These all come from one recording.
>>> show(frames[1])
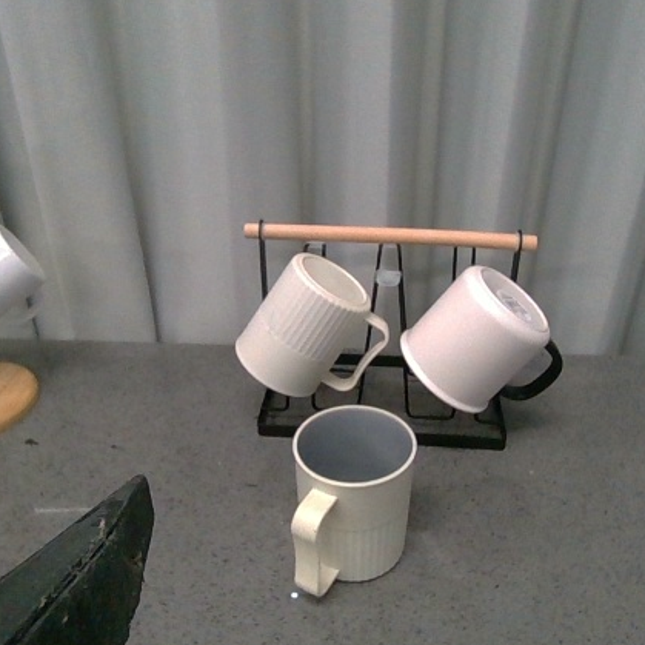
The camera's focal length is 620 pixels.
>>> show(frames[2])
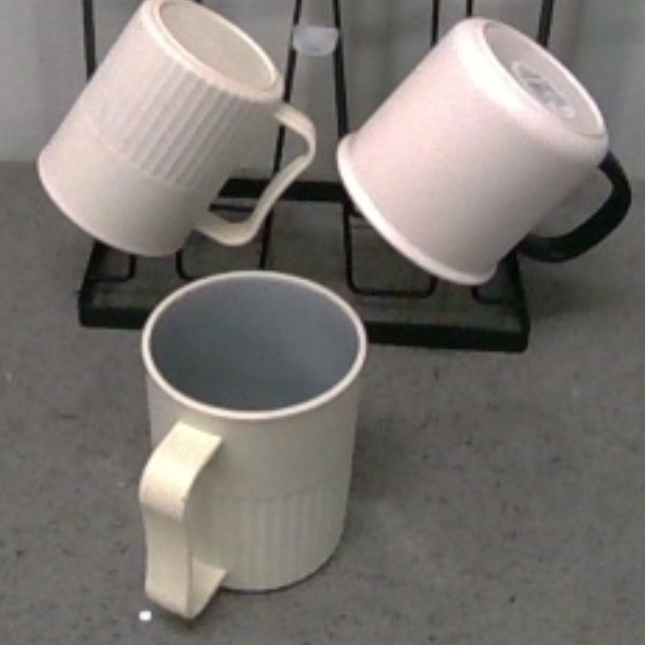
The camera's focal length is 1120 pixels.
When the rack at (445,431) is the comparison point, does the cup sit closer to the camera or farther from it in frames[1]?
Closer.
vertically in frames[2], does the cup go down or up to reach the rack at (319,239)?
Up.
